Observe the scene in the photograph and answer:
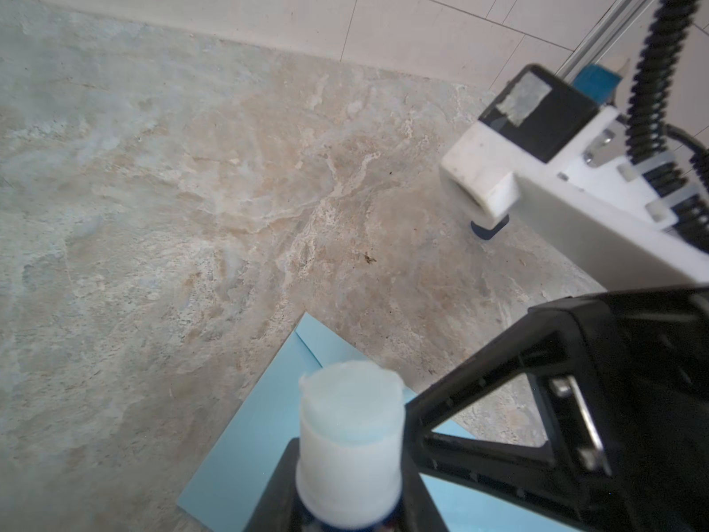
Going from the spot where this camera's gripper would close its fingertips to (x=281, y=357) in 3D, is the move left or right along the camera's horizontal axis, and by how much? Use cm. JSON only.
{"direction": "left", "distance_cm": 3.9}

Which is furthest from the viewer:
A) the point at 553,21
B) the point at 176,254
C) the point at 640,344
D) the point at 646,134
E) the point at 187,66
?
the point at 553,21

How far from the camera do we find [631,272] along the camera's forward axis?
103mm

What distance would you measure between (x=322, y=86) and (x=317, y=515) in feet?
1.232

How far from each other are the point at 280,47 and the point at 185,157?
0.237 metres

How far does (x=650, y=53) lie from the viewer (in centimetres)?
10.6

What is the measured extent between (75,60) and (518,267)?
42.4 cm

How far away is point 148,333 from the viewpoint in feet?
0.506

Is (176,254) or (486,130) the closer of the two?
(486,130)

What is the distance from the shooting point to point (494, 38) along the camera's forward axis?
0.498m

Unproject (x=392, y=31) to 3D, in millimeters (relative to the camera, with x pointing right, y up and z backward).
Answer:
(50, 299, -430)

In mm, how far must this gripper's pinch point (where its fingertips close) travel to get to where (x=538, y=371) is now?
71

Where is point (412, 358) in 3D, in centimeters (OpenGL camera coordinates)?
(4.0, -6.2, -20.7)

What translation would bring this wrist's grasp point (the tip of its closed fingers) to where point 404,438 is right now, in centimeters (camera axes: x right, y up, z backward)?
(2.7, -1.3, -3.3)

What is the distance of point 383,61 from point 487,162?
0.420 meters

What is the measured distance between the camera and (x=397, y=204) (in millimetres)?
289

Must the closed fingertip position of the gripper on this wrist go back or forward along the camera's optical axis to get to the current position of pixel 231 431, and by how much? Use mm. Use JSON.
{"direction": "forward", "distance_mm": 55}

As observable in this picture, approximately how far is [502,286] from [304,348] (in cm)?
20.0

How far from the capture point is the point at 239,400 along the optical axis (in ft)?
0.506

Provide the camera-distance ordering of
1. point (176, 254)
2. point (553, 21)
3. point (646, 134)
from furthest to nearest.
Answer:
point (553, 21), point (176, 254), point (646, 134)

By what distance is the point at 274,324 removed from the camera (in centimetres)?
18.3

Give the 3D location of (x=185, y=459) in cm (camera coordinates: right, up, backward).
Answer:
(-8.1, -8.6, -13.3)

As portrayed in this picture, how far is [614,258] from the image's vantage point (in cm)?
10.4

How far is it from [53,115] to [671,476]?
1.154ft

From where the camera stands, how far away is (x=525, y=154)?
11.2 centimetres

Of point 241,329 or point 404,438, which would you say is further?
point 241,329

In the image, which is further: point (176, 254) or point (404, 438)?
point (176, 254)
